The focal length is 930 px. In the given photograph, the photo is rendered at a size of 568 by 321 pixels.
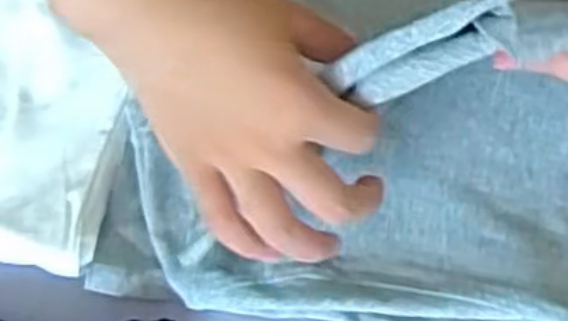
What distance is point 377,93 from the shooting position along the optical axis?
381mm

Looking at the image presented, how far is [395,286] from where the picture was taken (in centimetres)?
43.0

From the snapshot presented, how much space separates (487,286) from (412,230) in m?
0.05

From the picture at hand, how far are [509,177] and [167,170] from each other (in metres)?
0.17

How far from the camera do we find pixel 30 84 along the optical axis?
0.49 metres

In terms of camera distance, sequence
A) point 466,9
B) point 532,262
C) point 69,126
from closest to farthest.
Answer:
point 466,9 < point 532,262 < point 69,126

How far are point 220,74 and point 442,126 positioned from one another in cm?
14.7

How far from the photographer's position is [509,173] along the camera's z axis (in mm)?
443

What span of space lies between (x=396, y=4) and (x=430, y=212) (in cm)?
10.6

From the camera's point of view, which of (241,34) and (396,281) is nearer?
(241,34)

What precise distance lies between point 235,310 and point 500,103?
16.3 cm

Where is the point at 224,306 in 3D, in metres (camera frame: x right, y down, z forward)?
(-0.028, 0.069, 0.441)

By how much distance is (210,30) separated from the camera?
35.1 cm

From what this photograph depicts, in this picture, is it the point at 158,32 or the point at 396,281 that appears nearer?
the point at 158,32

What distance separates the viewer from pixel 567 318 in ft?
1.30

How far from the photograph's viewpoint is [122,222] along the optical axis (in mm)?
468

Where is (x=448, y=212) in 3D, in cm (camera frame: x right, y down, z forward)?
(7.8, 2.5, 44.1)

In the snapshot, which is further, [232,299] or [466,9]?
[232,299]

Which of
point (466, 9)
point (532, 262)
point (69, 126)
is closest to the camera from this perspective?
point (466, 9)

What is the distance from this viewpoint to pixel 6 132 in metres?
0.49

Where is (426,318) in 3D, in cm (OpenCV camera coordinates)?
(6.5, 7.3, 42.8)

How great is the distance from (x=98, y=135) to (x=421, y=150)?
0.535 feet

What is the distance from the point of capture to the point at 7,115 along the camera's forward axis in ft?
1.61
